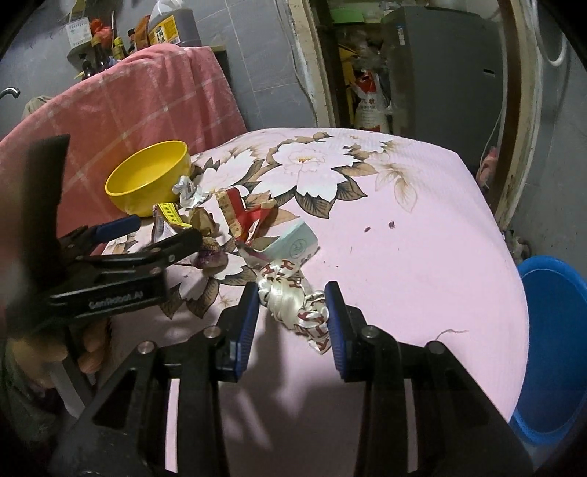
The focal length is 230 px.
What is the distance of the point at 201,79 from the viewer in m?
0.40

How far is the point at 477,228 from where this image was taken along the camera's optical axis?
12.8cm

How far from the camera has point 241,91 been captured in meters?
0.57

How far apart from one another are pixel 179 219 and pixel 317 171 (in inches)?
5.43

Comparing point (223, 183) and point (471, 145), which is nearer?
point (223, 183)

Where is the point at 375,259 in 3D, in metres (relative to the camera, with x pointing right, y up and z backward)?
(0.056, -0.017, -0.139)

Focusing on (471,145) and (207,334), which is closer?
(207,334)

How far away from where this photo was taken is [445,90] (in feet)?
2.07

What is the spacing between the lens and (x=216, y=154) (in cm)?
32.4

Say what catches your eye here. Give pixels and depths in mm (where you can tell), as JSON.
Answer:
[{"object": "pink towel", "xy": [146, 102], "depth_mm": 290}, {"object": "big jug", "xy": [170, 26]}, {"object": "pale green box", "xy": [295, 246], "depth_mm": 153}, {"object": "ribbon wad", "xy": [293, 304], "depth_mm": 110}, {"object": "blue tub", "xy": [553, 348]}]

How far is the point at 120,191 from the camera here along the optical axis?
276 mm

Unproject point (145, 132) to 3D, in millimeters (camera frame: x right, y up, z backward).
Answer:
(-254, 177, -308)

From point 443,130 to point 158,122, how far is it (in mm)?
1063

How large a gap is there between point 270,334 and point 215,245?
0.09 metres

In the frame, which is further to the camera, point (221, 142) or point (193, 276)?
point (221, 142)

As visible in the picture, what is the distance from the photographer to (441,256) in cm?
12.2

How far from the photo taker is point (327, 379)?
0.10 m

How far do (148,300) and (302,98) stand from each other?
629mm
